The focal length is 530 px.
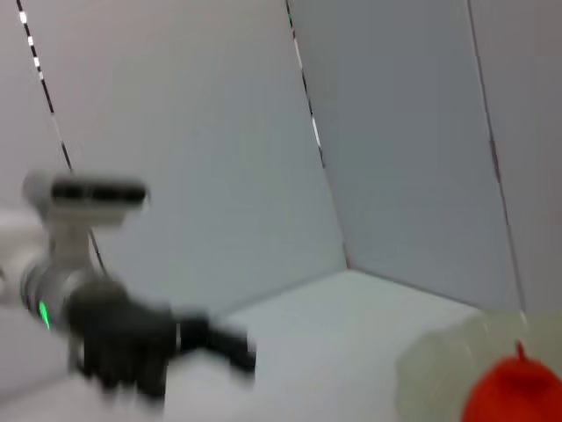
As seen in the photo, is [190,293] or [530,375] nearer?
[530,375]

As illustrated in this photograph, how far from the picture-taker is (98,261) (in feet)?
2.649

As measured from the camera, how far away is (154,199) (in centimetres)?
83.0

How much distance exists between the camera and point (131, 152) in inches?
31.78

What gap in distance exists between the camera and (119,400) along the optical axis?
672mm

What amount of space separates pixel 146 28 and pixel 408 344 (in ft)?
1.903

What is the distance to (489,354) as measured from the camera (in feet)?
1.648

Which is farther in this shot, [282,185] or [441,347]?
[282,185]

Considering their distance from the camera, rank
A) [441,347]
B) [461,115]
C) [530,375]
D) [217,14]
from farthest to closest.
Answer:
1. [217,14]
2. [461,115]
3. [441,347]
4. [530,375]

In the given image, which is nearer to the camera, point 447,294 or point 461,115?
point 461,115

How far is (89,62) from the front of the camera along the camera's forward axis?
77.0cm

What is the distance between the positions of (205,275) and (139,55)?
357 millimetres

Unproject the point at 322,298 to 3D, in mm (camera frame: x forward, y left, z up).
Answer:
(852, -57, -138)

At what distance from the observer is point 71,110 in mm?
767

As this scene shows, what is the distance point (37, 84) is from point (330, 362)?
546 mm

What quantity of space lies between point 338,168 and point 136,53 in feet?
1.205

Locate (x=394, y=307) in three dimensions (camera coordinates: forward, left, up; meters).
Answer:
(0.747, -0.151, -0.133)

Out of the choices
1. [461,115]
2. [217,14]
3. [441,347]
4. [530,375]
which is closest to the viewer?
[530,375]

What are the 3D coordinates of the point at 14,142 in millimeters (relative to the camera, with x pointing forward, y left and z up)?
(742, 377, 96)

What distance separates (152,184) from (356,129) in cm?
32.6

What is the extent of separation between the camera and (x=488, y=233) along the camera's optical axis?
623mm

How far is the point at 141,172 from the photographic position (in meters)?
0.818

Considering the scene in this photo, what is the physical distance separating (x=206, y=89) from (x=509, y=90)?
47.0cm
